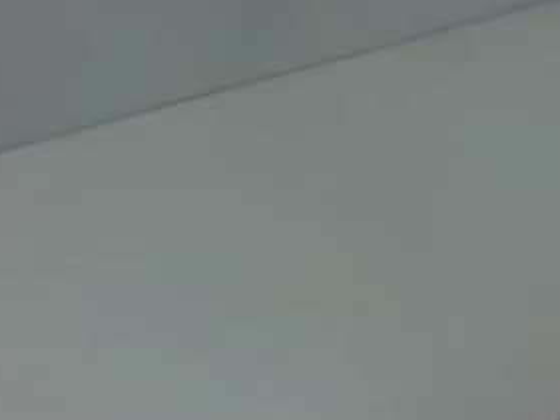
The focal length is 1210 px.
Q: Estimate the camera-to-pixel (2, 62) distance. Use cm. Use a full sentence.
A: Pixel (2, 62) has a depth from the camera of 33.2 cm.
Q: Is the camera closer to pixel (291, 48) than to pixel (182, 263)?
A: No
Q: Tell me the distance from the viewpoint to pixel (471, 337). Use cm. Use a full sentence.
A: The depth of pixel (471, 337) is 33.2 cm.
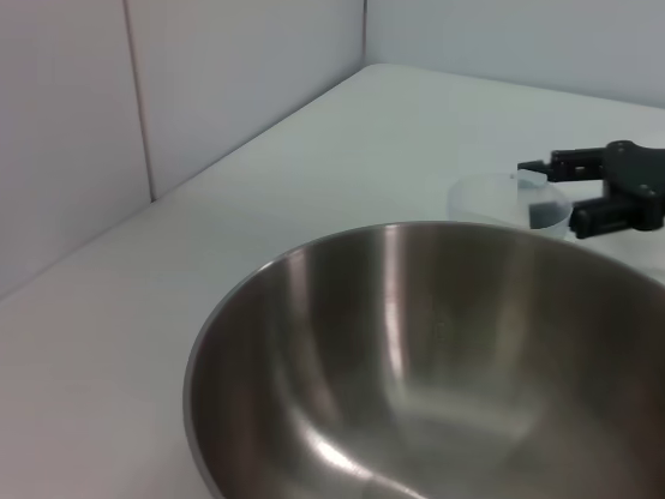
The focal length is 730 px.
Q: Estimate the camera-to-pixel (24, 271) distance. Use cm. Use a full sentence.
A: Pixel (24, 271) has a depth from the camera of 47.6 cm.
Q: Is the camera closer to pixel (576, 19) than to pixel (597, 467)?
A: No
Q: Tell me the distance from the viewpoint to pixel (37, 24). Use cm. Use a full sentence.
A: The depth of pixel (37, 24) is 43.3 cm.
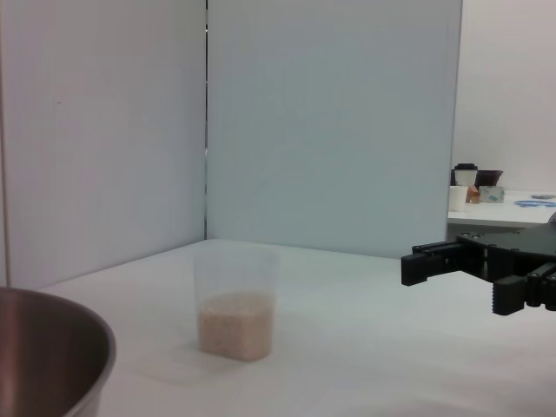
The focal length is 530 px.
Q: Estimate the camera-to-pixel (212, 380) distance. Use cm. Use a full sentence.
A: Pixel (212, 380) has a depth from the camera of 37.5 cm.
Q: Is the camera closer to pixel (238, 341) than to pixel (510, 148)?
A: Yes
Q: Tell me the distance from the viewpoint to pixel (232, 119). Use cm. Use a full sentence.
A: The depth of pixel (232, 119) is 86.9 cm.
